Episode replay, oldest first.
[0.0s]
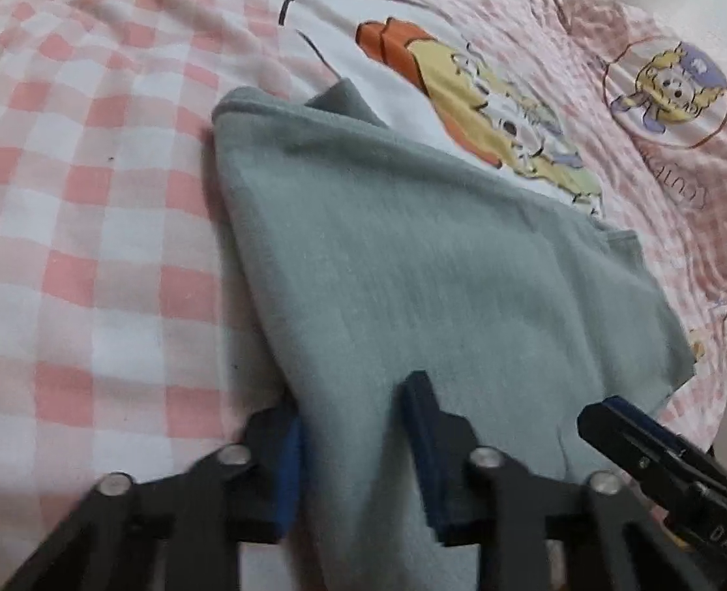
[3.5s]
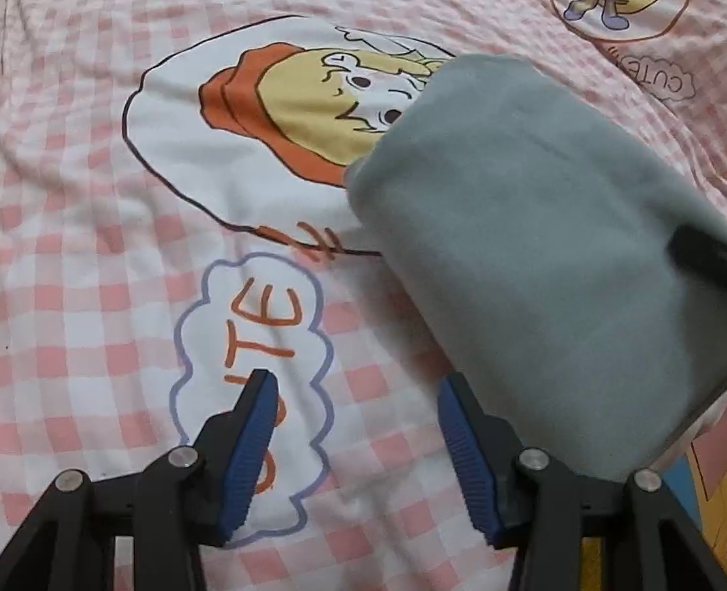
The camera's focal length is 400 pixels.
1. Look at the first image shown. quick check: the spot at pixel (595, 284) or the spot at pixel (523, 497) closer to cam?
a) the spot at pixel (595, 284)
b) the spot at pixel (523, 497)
b) the spot at pixel (523, 497)
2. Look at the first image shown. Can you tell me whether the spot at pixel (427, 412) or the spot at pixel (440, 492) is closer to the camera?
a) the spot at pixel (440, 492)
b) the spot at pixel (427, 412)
a) the spot at pixel (440, 492)
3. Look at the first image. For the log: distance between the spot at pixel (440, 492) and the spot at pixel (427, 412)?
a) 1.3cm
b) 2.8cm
b) 2.8cm
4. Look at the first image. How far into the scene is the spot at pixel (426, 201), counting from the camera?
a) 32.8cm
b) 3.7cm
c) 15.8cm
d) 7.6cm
c) 15.8cm
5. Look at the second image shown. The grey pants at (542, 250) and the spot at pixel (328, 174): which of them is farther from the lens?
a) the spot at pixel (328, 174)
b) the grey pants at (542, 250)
a) the spot at pixel (328, 174)
